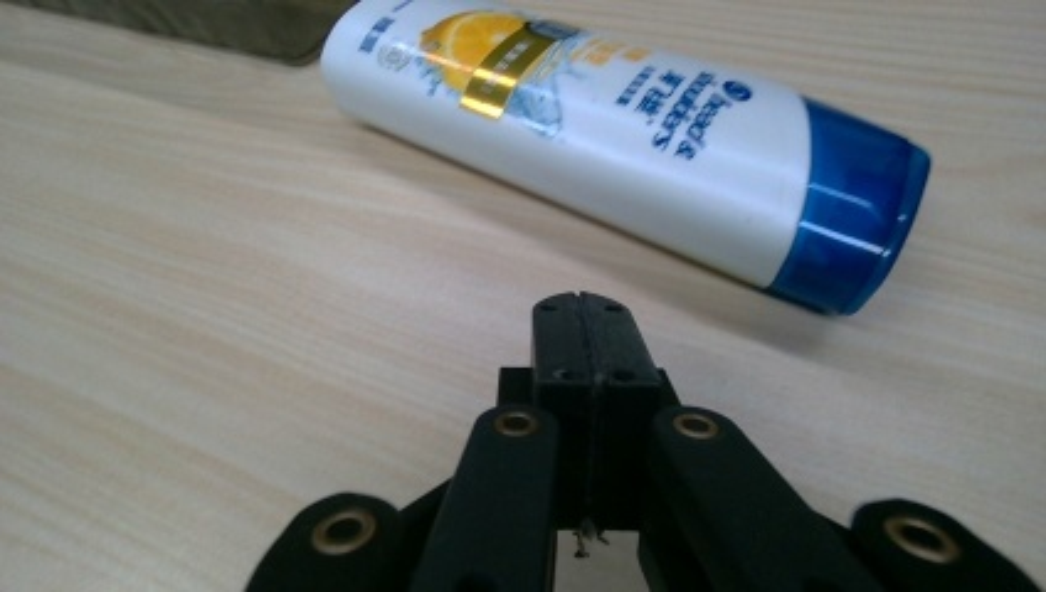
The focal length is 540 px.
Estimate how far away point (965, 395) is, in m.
0.12
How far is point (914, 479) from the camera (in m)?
0.12
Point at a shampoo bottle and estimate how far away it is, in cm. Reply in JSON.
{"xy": [593, 131], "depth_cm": 13.7}
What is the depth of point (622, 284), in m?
0.15
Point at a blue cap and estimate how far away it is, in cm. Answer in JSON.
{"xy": [854, 208], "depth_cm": 11.7}
